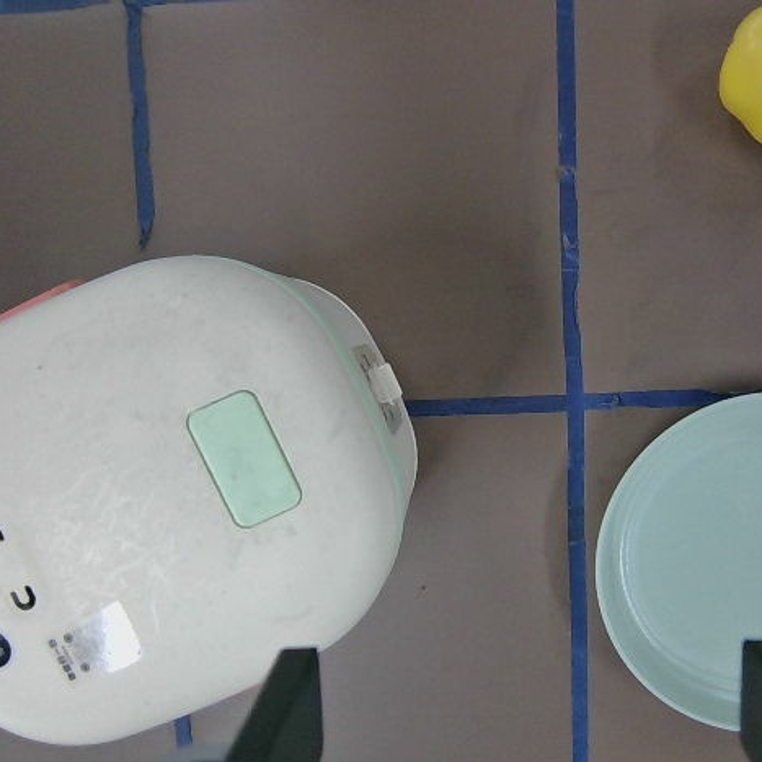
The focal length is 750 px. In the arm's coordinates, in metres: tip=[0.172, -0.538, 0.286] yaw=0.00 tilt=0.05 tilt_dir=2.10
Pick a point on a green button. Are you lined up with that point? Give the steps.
Green button: pixel (232, 433)
Spot straight below the gripper: (505, 465)
Gap right in the image: about -0.098 m
Gap up in the image: about 0.041 m
Image right, in the arm's axes = (cos(yaw), sin(yaw)) = (cos(0.00), sin(0.00)) = (1.000, 0.000)
Image up, in the arm's axes = (-sin(yaw), cos(yaw)) = (0.000, 1.000)
Move = gap right * image right + gap up * image up = -0.098 * (1.000, 0.000) + 0.041 * (0.000, 1.000) = (-0.098, 0.041) m
New position = tip + move = (0.172, -0.538) + (-0.098, 0.041) = (0.074, -0.497) m
Distance to move = sqrt((-0.098)^2 + 0.041^2) = 0.106 m
Lined up (within 0.02 m)? 0.106 >= 0.02, so no
